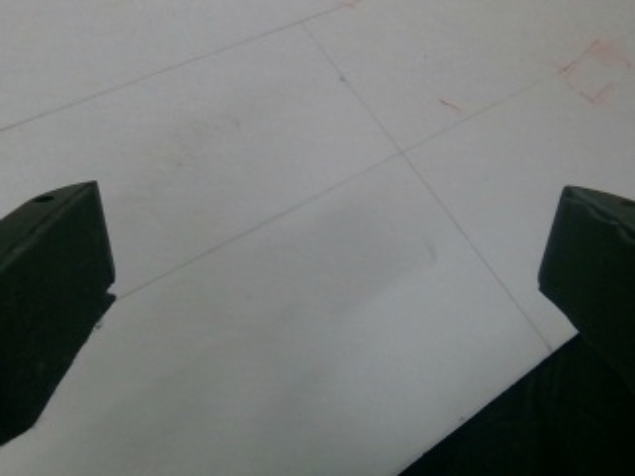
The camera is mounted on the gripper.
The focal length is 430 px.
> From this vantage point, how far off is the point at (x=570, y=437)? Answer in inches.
7 in
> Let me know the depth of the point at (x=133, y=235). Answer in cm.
17 cm
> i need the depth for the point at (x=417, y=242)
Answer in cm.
19 cm
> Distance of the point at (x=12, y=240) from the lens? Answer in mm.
59 mm
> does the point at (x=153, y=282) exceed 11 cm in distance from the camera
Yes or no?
Yes
